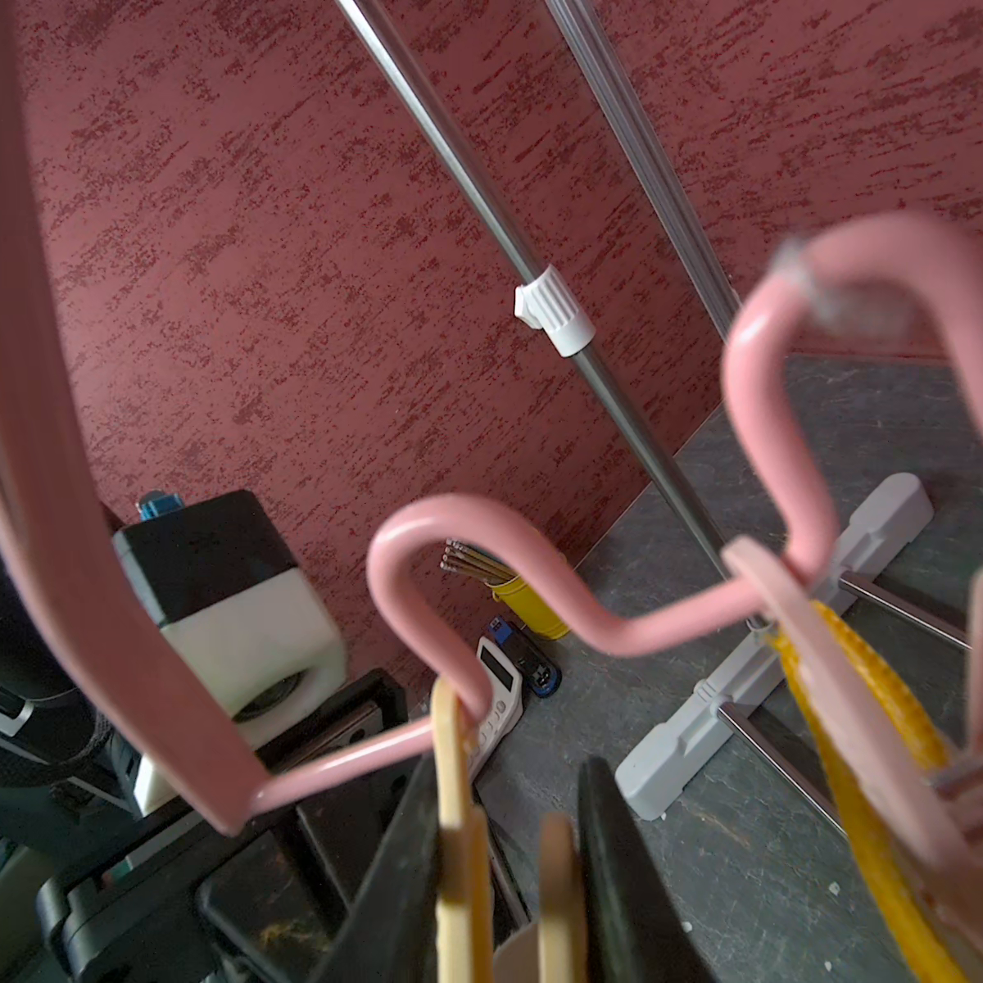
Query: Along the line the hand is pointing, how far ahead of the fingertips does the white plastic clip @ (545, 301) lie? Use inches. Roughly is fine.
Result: Along the tool axis, the white plastic clip @ (545, 301) sits beyond the tool tip by 12 inches.
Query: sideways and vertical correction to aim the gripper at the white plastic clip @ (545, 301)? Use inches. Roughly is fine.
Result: Before approaching the white plastic clip @ (545, 301), the arm must first move 1 inch right and 1 inch up.
